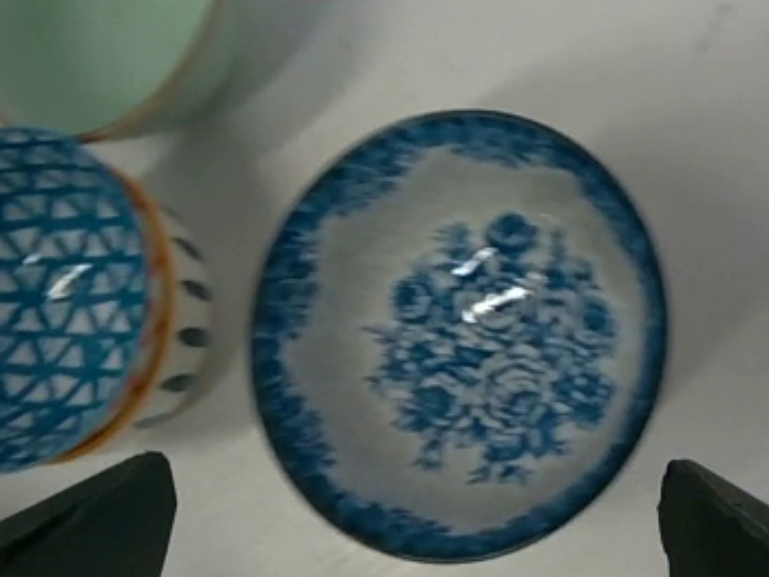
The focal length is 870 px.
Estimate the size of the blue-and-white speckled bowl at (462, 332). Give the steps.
True size ≈ 11.8 cm
Edge pixels: (458, 111), (458, 562)
Size in the image = 562 - 111 = 451 px
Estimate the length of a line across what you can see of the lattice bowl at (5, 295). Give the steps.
True size ≈ 11.6 cm
Edge pixels: (8, 129), (8, 471)
Size in the image = 471 - 129 = 342 px
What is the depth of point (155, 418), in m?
0.31
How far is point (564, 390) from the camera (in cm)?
25.7
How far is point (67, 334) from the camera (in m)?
0.34
